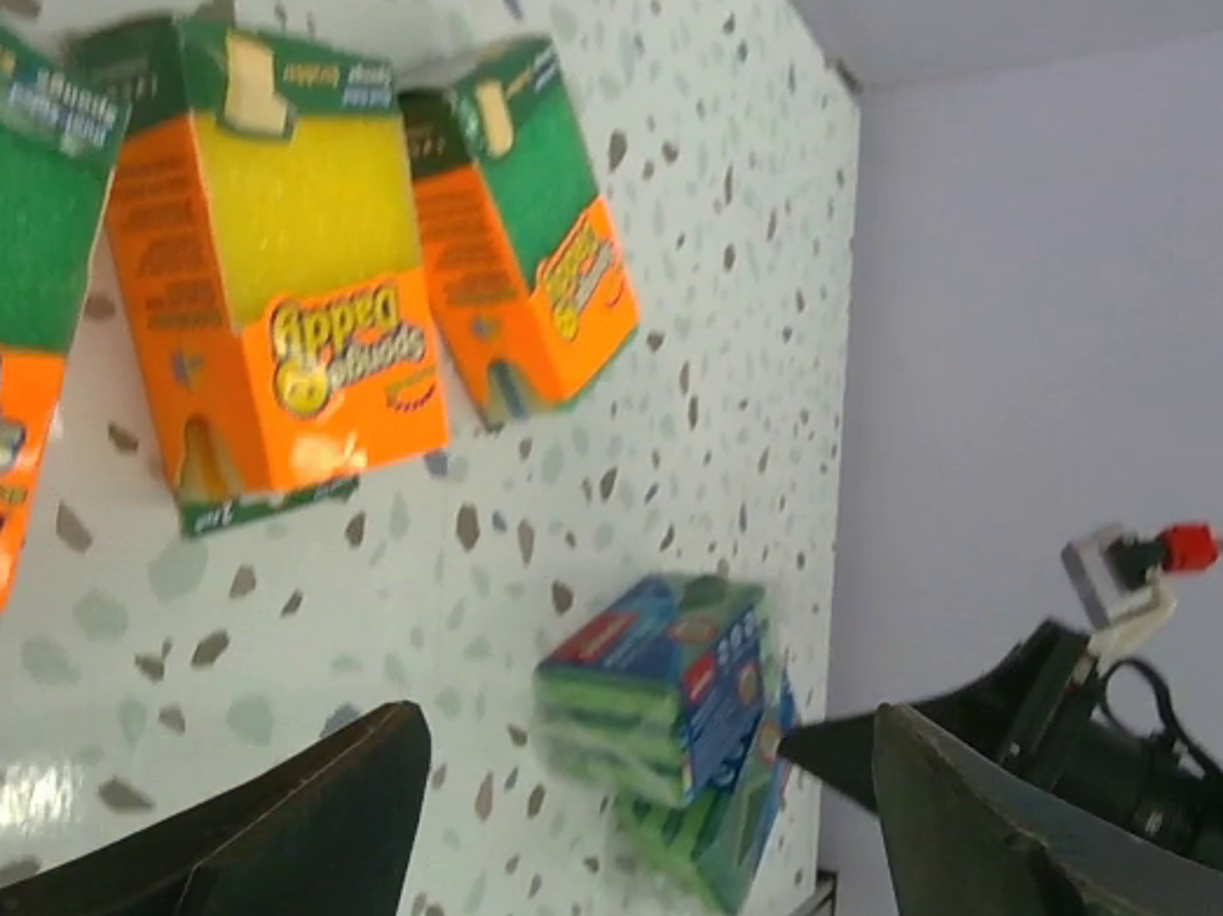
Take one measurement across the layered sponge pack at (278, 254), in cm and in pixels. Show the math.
Physical size ≈ 8.1 cm
Opposite edges: (123, 284), (416, 229)
Size in pixels = √((416 − 123)² + (284 − 229)²) = 298 px
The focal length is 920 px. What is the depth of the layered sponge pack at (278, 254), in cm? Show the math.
Distance from the camera = focal length × physical size / size in pixels = 920 × 8.1 / 298 = 25.0 cm
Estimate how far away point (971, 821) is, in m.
0.097
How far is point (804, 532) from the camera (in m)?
0.741
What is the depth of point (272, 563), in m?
0.296
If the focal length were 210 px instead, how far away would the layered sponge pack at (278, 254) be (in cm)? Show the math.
Distance from the camera = focal length × physical size / size in pixels = 210 × 8.1 / 298 = 5.7 cm
